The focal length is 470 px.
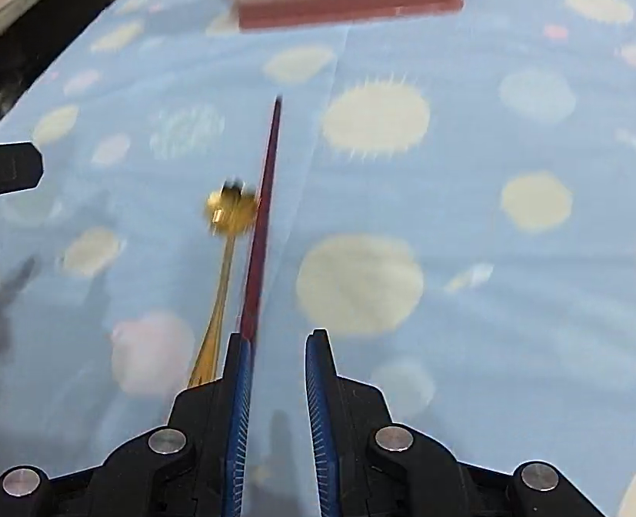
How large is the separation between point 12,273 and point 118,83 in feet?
0.62

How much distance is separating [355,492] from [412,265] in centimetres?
13.9

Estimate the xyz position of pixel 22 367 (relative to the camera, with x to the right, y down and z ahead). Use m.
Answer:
(-0.148, 0.058, 0.204)

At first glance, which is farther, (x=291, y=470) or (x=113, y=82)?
(x=113, y=82)

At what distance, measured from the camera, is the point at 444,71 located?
27.4 centimetres

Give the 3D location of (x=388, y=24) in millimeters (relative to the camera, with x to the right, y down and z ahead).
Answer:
(55, -172, 321)

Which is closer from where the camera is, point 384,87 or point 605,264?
point 605,264

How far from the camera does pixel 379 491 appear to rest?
72mm

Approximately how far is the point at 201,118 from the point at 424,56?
15.2cm

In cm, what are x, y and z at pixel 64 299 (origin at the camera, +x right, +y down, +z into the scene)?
(-13.3, 2.3, 22.5)

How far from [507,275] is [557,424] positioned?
6.6 cm

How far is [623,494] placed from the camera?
5.03 inches

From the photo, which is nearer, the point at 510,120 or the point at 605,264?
the point at 605,264

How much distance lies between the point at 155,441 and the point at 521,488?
63 mm

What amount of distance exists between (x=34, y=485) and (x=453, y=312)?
0.16m

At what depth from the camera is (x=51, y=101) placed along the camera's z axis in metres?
0.36

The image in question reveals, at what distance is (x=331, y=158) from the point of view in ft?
0.81

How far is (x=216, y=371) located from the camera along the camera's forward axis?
18.8cm

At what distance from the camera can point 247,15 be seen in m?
0.35

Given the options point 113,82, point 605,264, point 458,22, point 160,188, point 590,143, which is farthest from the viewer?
point 113,82

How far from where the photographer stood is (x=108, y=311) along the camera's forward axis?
0.22m

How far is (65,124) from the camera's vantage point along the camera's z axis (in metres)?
0.33

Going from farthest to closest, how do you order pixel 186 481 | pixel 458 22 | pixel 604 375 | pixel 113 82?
1. pixel 113 82
2. pixel 458 22
3. pixel 604 375
4. pixel 186 481
